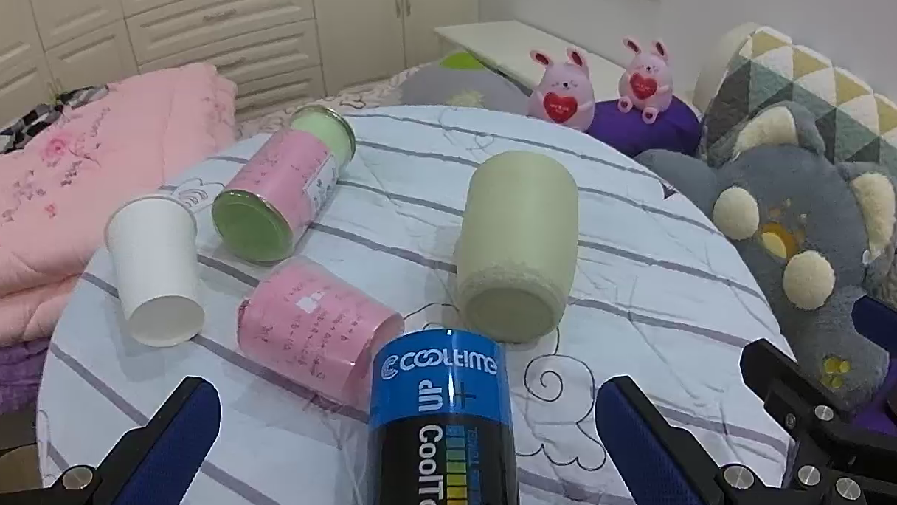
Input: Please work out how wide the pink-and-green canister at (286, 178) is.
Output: The real-world width of the pink-and-green canister at (286, 178) is close to 6.2 cm.
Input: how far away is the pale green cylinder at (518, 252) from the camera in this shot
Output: The camera sees the pale green cylinder at (518, 252) at a depth of 23.4 cm.
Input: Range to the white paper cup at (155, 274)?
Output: From the viewpoint of this photo, the white paper cup at (155, 274) is 24.7 cm away.
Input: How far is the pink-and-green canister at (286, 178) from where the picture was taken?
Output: The distance between the lens and the pink-and-green canister at (286, 178) is 30.5 cm.
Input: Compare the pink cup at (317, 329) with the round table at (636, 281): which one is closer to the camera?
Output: Of the round table at (636, 281) and the pink cup at (317, 329), the one nearer the lens is the pink cup.
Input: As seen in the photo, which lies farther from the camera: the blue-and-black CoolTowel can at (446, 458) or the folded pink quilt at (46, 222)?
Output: For the blue-and-black CoolTowel can at (446, 458) versus the folded pink quilt at (46, 222), the deeper object is the folded pink quilt.
